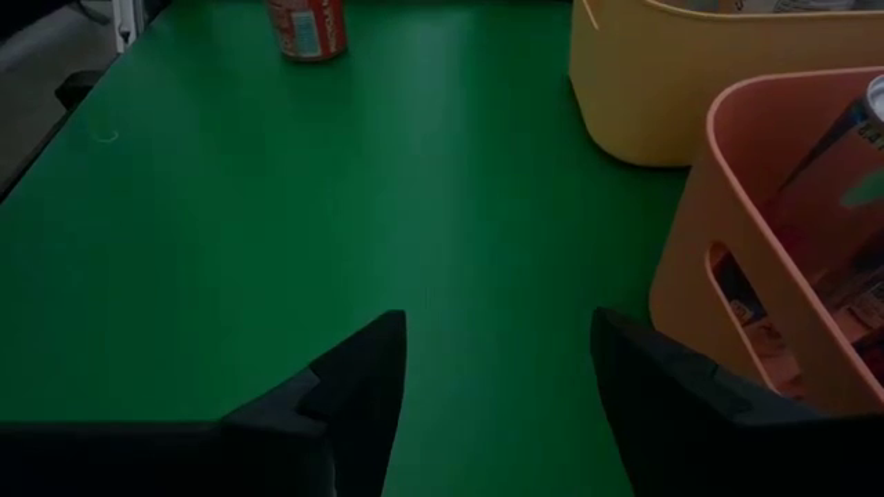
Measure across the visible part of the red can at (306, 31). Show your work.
True size ≈ 5.9 cm
Endpoints: (275, 31), (344, 31)
Size in pixels = 344 - 275 = 69 px
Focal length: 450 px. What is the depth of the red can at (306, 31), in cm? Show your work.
Depth = focal length × true size / size in pixels = 450 × 5.9 / 69 = 38.5 cm
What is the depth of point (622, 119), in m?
0.301
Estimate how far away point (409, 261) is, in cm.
27.5
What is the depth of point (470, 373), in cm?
23.2
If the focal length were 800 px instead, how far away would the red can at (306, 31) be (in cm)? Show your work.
Depth = focal length × true size / size in pixels = 800 × 5.9 / 69 = 68.4 cm
